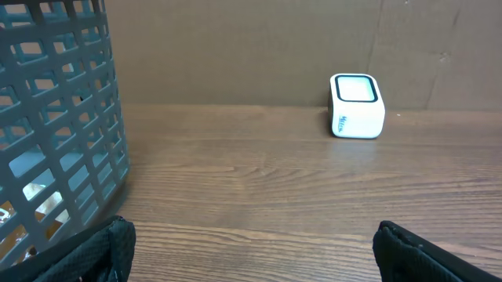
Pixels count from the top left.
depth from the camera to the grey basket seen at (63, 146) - 21.6 centimetres
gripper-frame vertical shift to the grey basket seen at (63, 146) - 2.6 centimetres down
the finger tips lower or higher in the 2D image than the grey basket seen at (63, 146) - lower
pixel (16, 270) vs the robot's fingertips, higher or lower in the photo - lower
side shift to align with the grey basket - 16.1 centimetres left
